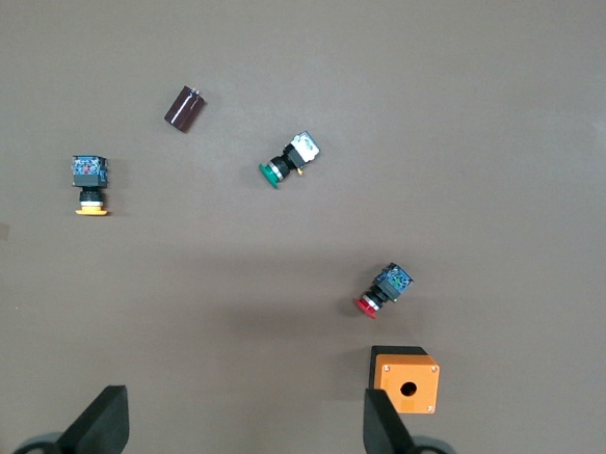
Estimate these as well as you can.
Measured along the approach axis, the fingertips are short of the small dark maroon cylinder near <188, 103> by 0.37 m.
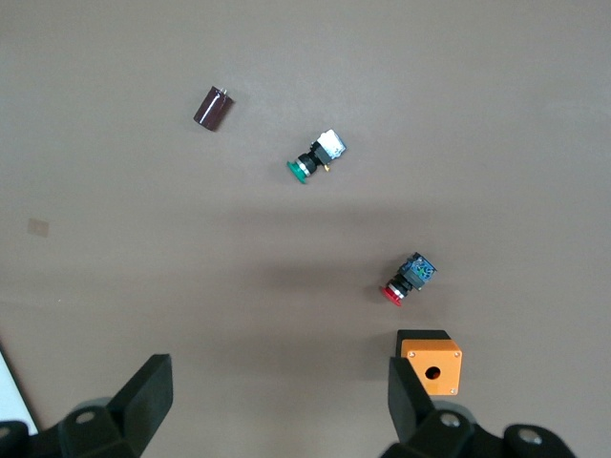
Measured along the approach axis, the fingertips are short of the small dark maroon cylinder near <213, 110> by 0.34 m.
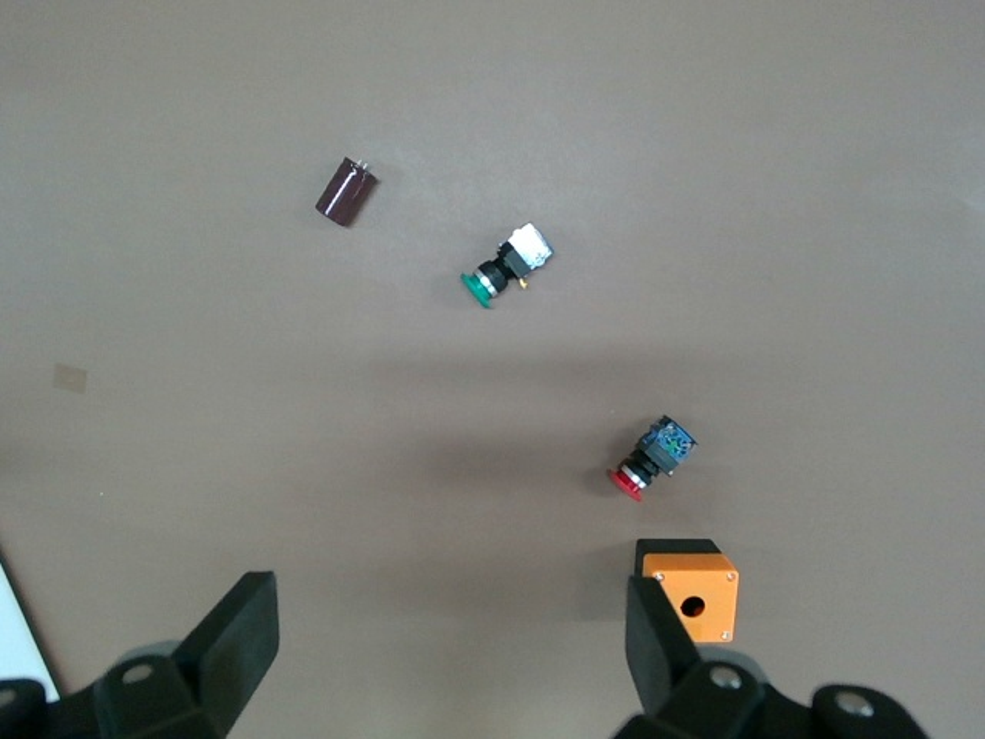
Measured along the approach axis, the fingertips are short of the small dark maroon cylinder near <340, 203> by 0.36 m.
